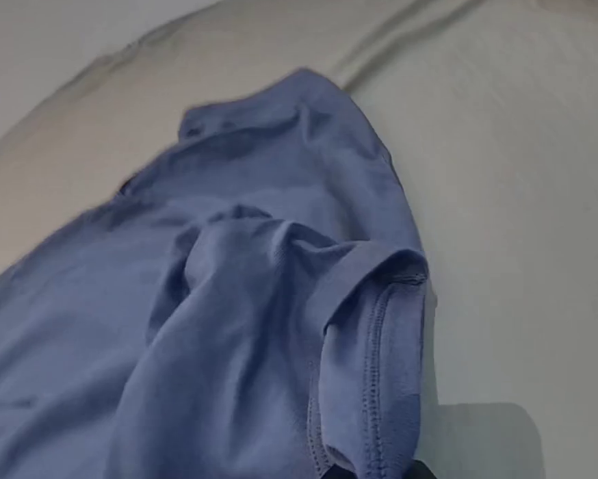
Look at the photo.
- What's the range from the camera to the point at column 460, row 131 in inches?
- 10.2 inches.
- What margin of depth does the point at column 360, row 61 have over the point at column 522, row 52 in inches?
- 2.8 inches.
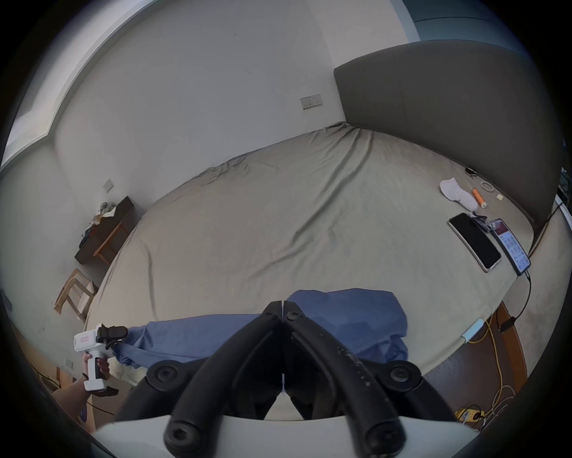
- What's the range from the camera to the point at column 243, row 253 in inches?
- 16.5 inches.
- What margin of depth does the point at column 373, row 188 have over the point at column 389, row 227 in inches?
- 4.7 inches.
